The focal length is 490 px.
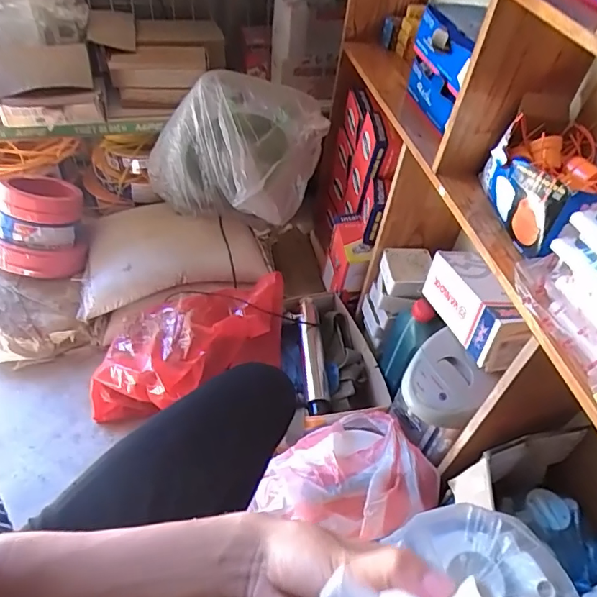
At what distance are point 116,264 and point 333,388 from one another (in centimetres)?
69.0

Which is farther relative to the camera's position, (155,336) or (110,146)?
(110,146)

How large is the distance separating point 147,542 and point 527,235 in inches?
24.52

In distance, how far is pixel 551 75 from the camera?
77.3cm

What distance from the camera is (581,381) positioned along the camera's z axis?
0.578 m

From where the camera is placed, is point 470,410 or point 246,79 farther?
point 246,79

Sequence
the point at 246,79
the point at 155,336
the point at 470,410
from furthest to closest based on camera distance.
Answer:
1. the point at 246,79
2. the point at 155,336
3. the point at 470,410

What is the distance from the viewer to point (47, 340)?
1.312 metres

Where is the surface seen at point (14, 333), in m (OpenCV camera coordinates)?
(-0.743, 0.091, 1.283)

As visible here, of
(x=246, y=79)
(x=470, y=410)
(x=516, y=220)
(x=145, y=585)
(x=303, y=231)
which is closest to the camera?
(x=145, y=585)

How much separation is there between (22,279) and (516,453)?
1.283 metres

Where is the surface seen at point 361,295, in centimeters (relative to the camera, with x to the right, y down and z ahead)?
(16.6, -0.7, 129.1)

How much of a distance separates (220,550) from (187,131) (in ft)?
3.842

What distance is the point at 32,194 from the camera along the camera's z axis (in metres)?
1.329

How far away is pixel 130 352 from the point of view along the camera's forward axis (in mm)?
1183

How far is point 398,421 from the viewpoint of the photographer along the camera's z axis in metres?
1.025

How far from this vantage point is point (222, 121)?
126.6 cm

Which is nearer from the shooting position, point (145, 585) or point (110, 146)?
point (145, 585)

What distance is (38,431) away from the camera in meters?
1.189

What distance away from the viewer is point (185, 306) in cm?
124.1

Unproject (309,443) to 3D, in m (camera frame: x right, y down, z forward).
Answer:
(0.022, 0.288, 0.974)

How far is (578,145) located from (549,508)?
22.36 inches

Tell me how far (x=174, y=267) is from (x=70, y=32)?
814 mm
